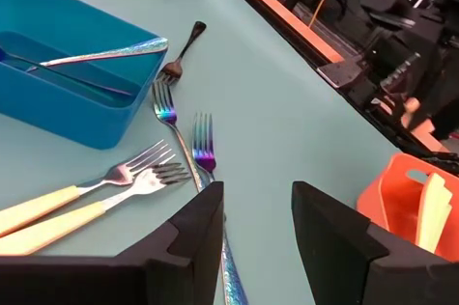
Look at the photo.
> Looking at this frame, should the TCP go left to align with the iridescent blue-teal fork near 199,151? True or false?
true
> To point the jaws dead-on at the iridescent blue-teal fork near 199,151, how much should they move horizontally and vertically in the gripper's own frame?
Left 1.6 in / down 2.8 in.
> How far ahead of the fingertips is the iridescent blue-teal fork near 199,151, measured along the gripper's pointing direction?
Approx. 8.5 in.
